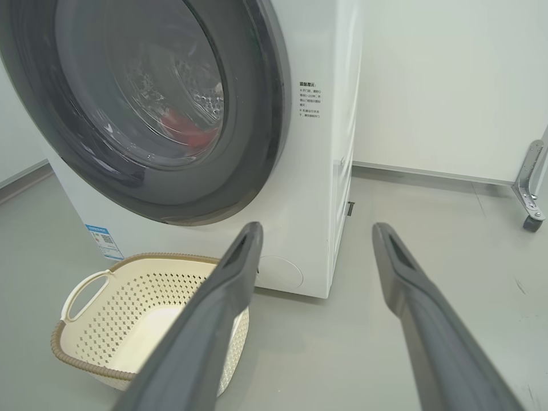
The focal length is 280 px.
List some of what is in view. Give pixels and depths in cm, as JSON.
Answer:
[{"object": "cream basket", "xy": [129, 308], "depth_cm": 57.9}, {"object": "metal caster leg", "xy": [532, 188], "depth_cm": 81.3}, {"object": "white washing machine", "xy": [311, 171], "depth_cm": 41.2}]

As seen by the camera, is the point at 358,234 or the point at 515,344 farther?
the point at 358,234

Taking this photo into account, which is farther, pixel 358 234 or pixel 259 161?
pixel 358 234

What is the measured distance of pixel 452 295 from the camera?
0.596m

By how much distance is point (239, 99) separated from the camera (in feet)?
1.161

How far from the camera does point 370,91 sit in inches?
32.66

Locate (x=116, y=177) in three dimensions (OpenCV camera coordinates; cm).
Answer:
(-26.1, -4.8, 49.6)

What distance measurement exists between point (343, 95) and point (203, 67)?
213 millimetres

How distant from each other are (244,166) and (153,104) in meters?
0.264

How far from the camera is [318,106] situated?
1.162ft

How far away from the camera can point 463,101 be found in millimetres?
747

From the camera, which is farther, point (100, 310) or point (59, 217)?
point (59, 217)

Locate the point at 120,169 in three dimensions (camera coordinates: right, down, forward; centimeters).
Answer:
(-25.5, -6.1, 49.4)

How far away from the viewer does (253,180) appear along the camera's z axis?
0.400 metres

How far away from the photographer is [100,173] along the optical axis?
0.501 meters

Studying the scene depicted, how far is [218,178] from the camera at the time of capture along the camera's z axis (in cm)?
42.6

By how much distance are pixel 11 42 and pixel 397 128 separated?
0.891m

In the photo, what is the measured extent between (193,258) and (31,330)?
38.2cm
